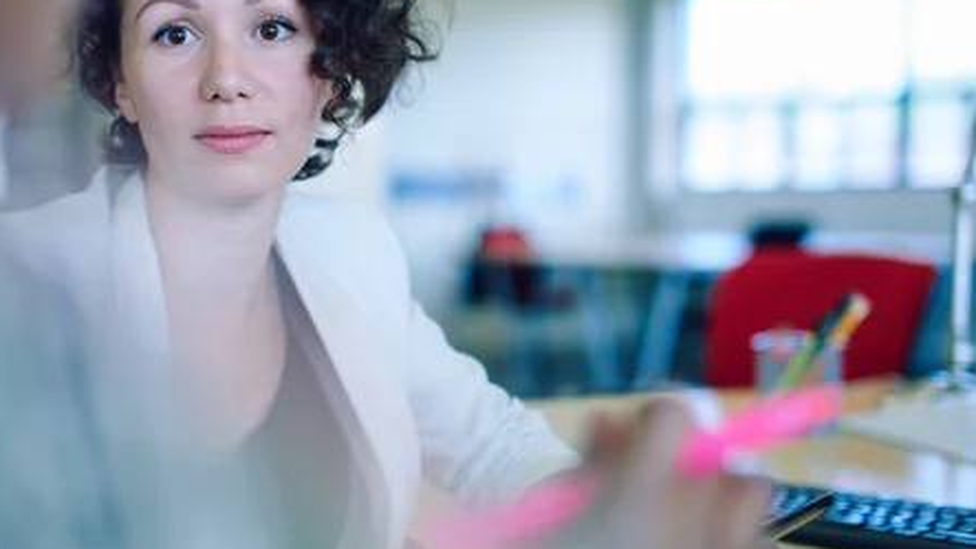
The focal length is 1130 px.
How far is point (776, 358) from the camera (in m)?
0.929
